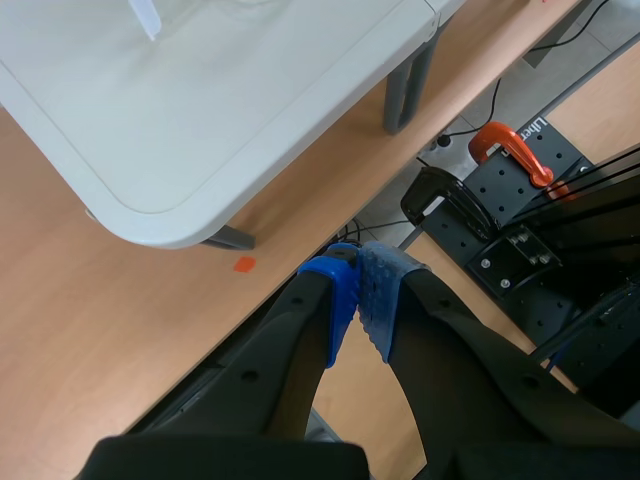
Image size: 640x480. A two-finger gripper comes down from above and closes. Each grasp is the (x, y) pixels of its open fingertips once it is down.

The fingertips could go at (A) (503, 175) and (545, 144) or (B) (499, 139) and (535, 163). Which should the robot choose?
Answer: A

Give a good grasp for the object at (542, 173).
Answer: [[508, 164], [531, 144]]

